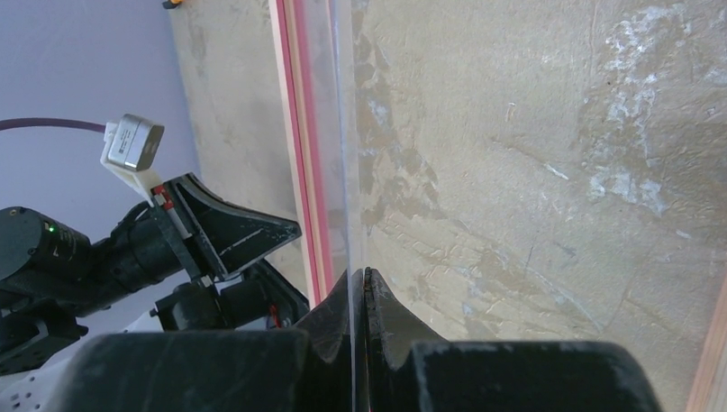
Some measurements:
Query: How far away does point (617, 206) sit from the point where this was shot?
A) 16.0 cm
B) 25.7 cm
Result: A) 16.0 cm
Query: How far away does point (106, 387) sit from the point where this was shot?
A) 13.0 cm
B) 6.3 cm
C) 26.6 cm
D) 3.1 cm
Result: D) 3.1 cm
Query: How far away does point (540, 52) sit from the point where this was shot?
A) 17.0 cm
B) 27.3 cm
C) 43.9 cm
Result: A) 17.0 cm
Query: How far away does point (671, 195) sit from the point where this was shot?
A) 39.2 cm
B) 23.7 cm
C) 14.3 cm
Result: C) 14.3 cm
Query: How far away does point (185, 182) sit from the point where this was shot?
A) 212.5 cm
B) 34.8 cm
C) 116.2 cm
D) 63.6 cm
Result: B) 34.8 cm
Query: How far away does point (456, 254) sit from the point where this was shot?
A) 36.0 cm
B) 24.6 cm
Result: B) 24.6 cm
